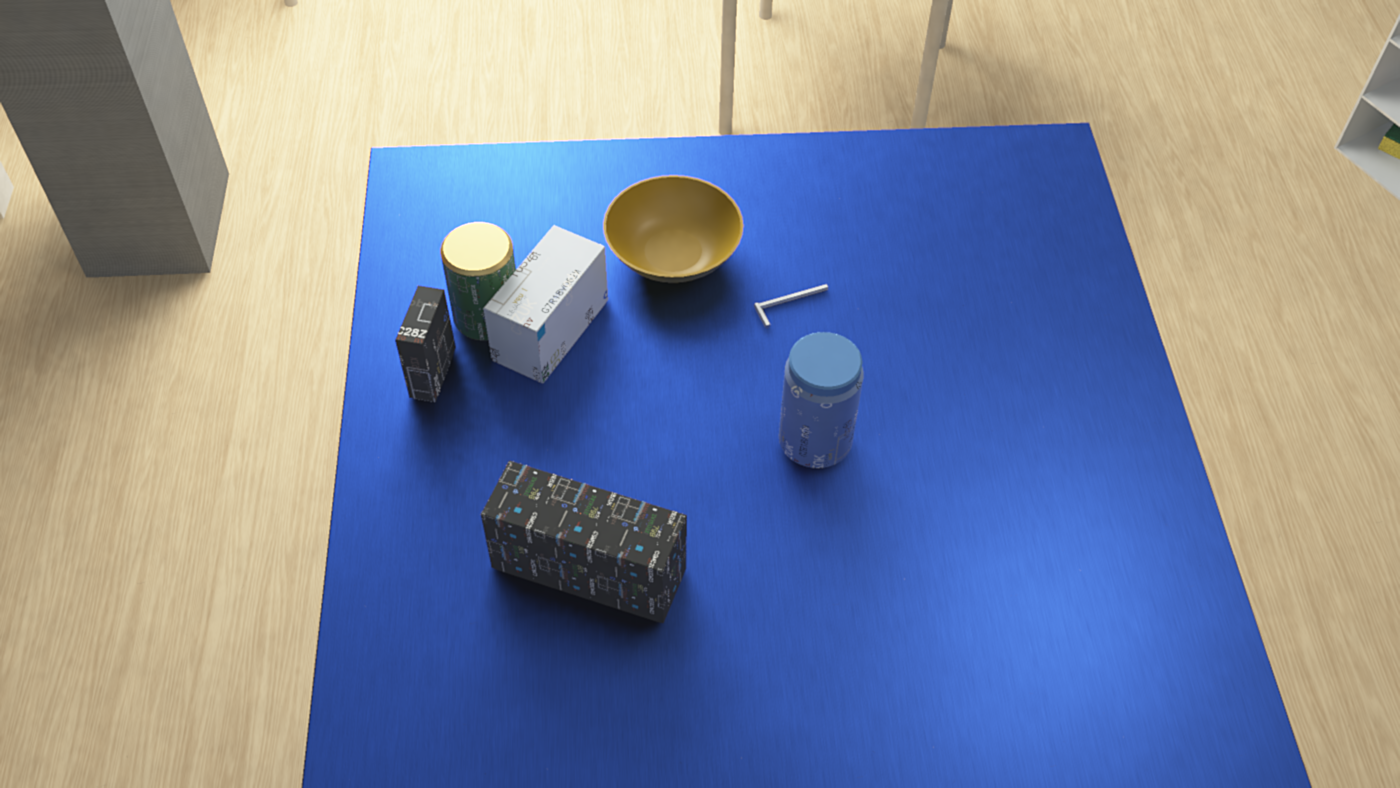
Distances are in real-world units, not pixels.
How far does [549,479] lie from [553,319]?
21.0 cm

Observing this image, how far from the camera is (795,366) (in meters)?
1.34

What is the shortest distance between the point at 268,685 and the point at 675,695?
109.0cm

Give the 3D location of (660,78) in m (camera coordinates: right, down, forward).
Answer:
(-0.083, -0.659, 2.996)

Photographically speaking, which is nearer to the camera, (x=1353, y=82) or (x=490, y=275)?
(x=490, y=275)

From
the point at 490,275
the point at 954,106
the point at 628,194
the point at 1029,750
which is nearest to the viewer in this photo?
the point at 1029,750

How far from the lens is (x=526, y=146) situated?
67.01 inches

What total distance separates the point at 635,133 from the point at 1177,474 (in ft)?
5.57

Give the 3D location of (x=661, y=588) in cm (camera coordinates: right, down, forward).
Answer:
(-3.4, 17.2, 126.8)

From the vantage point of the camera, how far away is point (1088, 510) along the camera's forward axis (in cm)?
140.0

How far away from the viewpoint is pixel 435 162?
5.524 ft

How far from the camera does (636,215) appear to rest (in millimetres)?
1609

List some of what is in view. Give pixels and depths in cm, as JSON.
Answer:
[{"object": "can", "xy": [475, 272], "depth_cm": 143.4}]

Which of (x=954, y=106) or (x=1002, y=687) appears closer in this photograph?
(x=1002, y=687)

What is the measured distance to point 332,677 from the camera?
128.3 cm

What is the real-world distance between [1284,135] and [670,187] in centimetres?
180.6

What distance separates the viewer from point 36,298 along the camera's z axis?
2.61 m

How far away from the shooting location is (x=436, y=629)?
1314 mm
